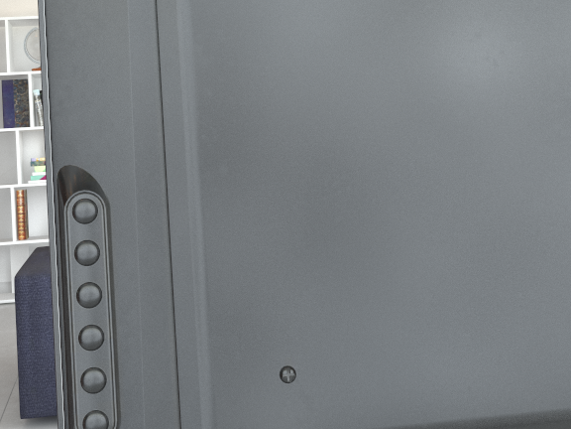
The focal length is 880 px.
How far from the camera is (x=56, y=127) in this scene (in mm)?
449

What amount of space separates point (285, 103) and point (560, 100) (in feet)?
0.49

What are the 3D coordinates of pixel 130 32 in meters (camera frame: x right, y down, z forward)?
(-0.08, -0.09, 0.44)

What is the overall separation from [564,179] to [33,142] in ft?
18.5

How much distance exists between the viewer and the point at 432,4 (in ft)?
1.50

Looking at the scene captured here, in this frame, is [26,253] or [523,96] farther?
[26,253]

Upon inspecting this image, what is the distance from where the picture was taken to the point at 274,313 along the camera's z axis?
17.7 inches

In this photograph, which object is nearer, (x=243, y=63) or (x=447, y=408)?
(x=243, y=63)

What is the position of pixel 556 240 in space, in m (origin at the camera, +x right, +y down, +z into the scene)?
(0.14, 0.01, 0.48)

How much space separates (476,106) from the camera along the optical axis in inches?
18.3

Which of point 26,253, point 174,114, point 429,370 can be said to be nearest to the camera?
point 174,114

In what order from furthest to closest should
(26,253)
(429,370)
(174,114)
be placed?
(26,253)
(429,370)
(174,114)

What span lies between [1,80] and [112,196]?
541 centimetres

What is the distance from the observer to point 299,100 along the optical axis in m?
0.45

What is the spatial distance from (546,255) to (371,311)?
0.10 meters

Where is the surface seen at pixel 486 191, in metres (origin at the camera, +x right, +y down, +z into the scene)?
(0.10, -0.01, 0.47)

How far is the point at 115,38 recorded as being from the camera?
1.44ft

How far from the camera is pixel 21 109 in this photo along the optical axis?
5.53 meters

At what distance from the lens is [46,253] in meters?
3.51

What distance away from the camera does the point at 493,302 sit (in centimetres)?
47

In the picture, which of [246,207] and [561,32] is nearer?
[246,207]

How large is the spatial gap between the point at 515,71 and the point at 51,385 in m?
2.72

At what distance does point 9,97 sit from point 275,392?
542 centimetres
